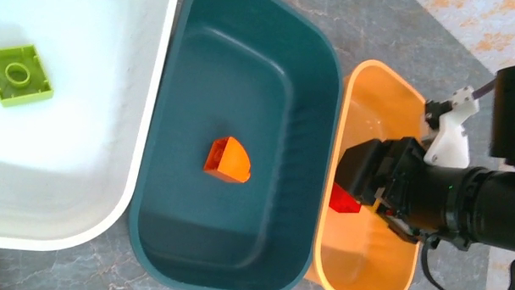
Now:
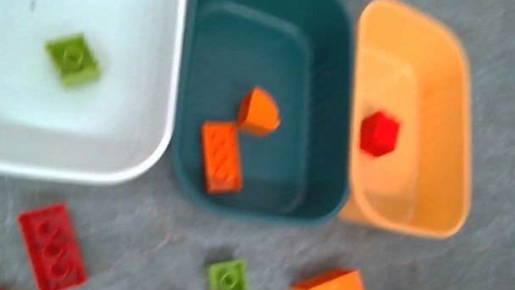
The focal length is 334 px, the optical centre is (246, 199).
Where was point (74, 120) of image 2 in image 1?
[11, 147]
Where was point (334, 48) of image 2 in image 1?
[318, 101]
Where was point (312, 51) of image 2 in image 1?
[295, 94]
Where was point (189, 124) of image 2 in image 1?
[151, 162]
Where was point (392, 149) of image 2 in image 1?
[355, 211]
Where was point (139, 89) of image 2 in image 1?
[98, 116]
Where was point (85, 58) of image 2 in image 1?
[33, 76]
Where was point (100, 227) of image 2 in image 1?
[30, 276]
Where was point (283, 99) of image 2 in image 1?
[257, 142]
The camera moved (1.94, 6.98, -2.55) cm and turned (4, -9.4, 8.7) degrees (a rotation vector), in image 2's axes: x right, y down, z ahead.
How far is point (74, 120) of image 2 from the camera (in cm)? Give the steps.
Match in image 1: (11, 147)
Lens distortion: small
Corrected for the turn = (11, 147) rotated by (-4, 9.4, -8.7) degrees = (83, 203)
Disparity in y = 203 - 120 = 83 px
Pixels from centre = 203 - 199 = 4 px
Depth = (focal length * move down - pixels from centre * move ahead) / disparity = (334 * 6.98 - 4 * (-2.55)) / 83 = (2331.32 - (-10.2)) / 83 = 2341.52 / 83 = 28.2 cm
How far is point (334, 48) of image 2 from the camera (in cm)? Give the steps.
Match in image 1: (318, 101)
Lens distortion: small
Corrected for the turn = (318, 101) rotated by (-4, 9.4, -8.7) degrees = (361, 108)
Disparity in y = 108 - 48 = 60 px
Pixels from centre = 108 - 199 = -91 px
Depth = (focal length * move down - pixels from centre * move ahead) / disparity = (334 * 6.98 - (-91) * (-2.55)) / 60 = (2331.32 - 232.05) / 60 = 2099.27 / 60 = 35.0 cm
